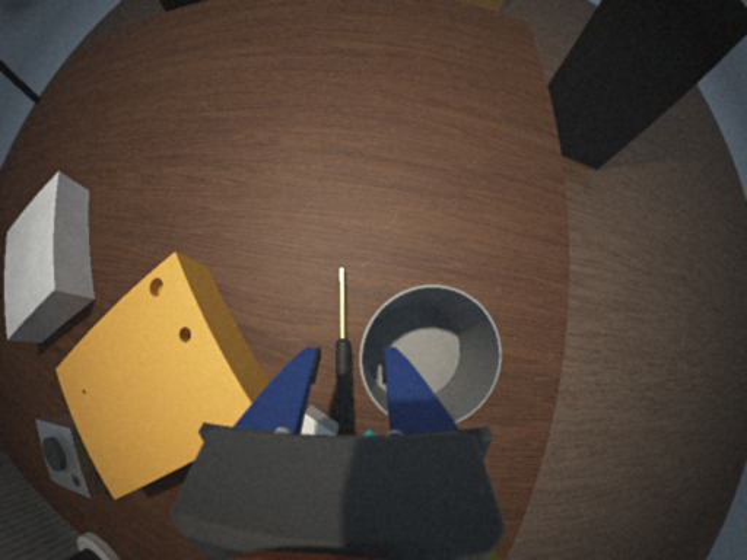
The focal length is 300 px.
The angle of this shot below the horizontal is 79 deg.
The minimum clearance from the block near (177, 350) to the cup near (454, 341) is 7.4cm.
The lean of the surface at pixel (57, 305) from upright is 0 deg.
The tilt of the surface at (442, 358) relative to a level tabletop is 0 deg.
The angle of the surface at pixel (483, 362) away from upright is 1 deg.
